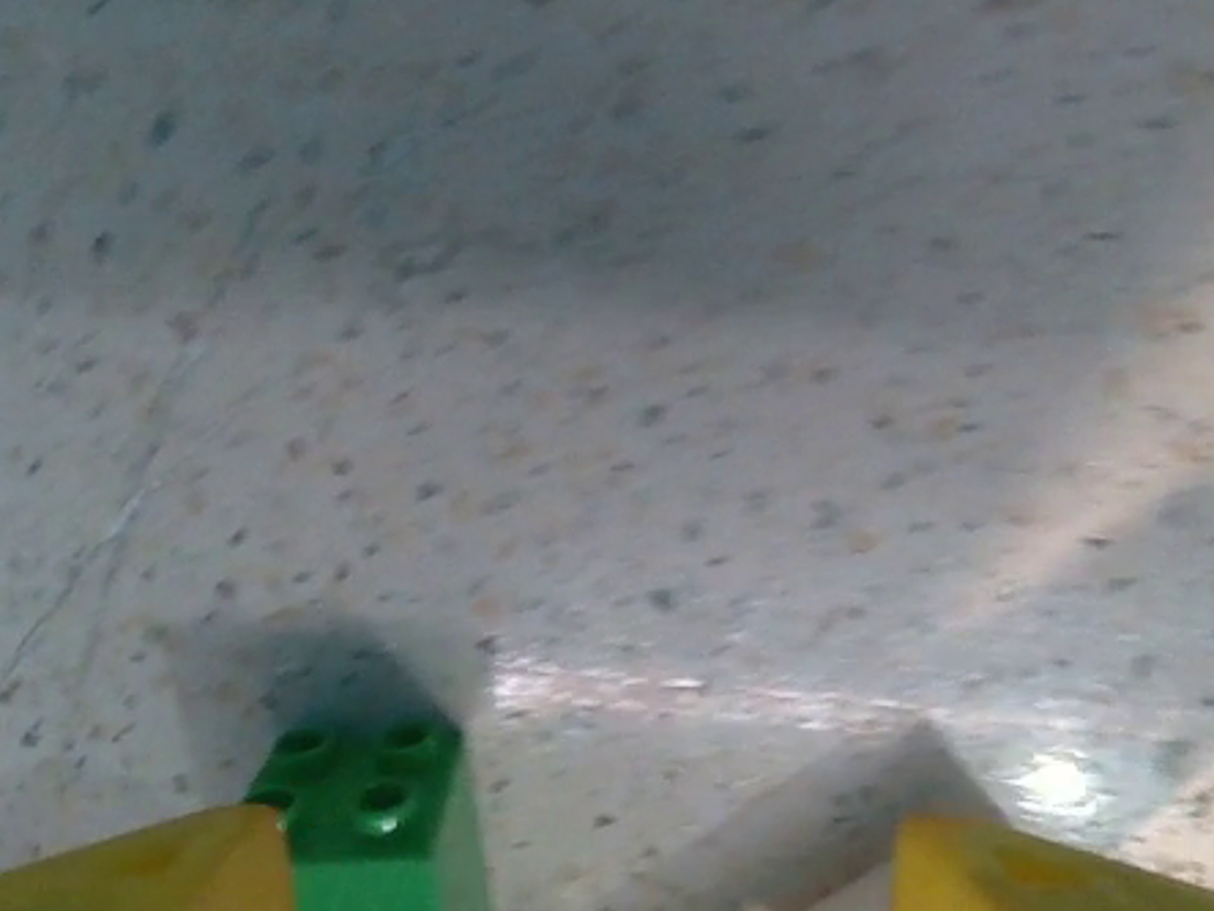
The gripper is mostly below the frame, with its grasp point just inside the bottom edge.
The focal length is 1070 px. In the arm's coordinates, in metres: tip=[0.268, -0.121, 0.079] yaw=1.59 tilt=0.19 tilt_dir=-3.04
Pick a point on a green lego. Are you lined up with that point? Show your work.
Green lego: at (375, 876)
Going straight down, the gripper lands at: (596, 576)
Gap right in the picture ≈ -0.029 m
Gap up in the picture ≈ -0.030 m
Picture right, in the arm's axes = (cos(yaw), sin(yaw)) = (cos(1.59), sin(1.59)) = (-0.019, 1.000)
Picture up, in the arm's axes = (-sin(yaw), cos(yaw)) = (-1.000, -0.019)
Move = gap right × picture right + gap up × picture up = -0.029 × (-0.019, 1.000) + (-0.030) × (-1.000, -0.019) = (0.031, -0.028) m
Goal = tip + move = (0.268, -0.121) + (0.031, -0.028) = (0.299, -0.149) m
Length of the move = √(0.031² + (-0.028)²) = 0.042 m
Lined up (within 0.02 m)? 0.042 ≥ 0.02, so no
